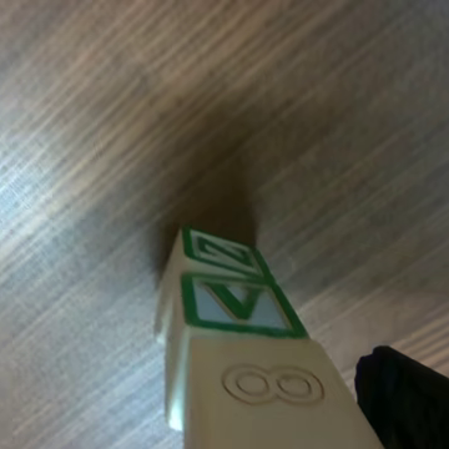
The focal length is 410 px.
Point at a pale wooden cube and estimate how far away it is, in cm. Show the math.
Location: (270, 399)
Endpoints: (187, 391), (349, 391)
Apparent size = 349 - 187 = 162 px
Actual size ~ 3.1 cm
Depth = focal length * actual size / apparent size = 410 * 3.1 / 162 = 7.8 cm
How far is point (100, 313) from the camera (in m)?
0.160
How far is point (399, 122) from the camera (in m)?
0.137
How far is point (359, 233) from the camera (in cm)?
14.9
